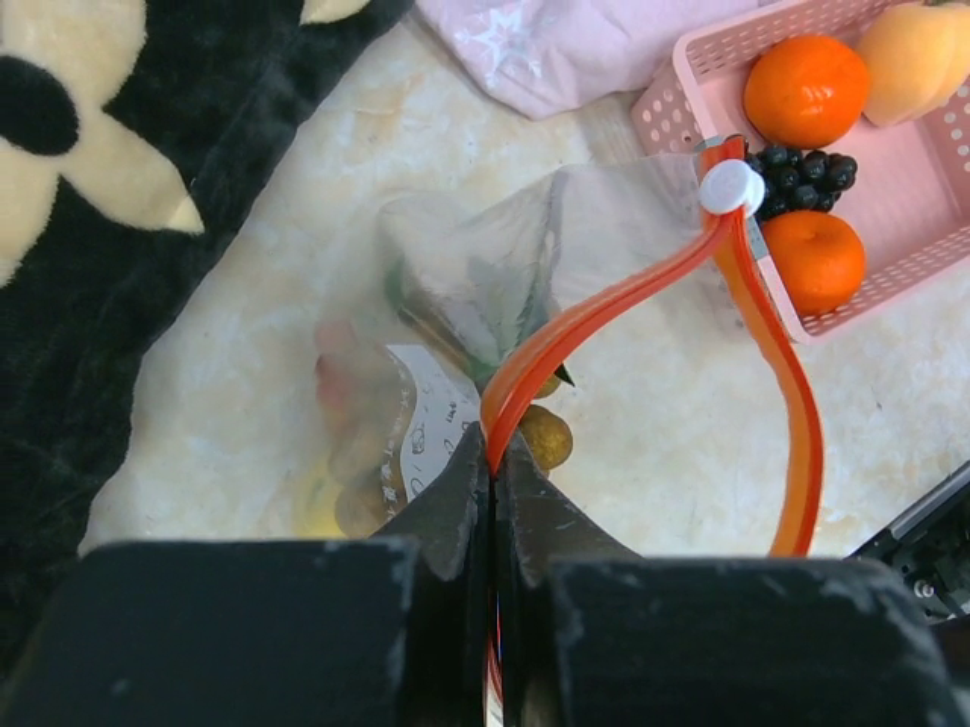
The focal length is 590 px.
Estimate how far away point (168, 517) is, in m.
0.34
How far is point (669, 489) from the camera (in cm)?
42.6
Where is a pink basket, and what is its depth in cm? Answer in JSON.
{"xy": [907, 205], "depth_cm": 49.4}
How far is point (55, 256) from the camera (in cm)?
23.4
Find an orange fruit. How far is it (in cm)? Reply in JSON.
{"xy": [807, 90], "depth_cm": 41.9}
